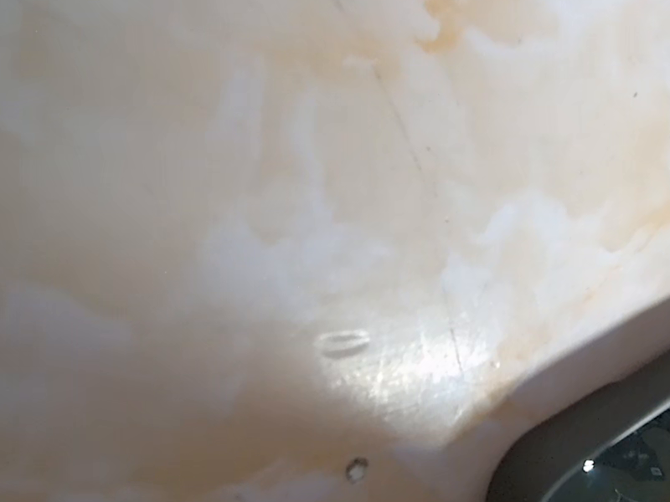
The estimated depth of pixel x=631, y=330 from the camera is 0.10 m.
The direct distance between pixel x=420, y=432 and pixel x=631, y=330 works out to 0.05 m.
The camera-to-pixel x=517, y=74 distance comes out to 0.08 m.
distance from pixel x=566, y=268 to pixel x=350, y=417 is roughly 0.04 m
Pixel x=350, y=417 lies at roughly 0.08 m from the camera.
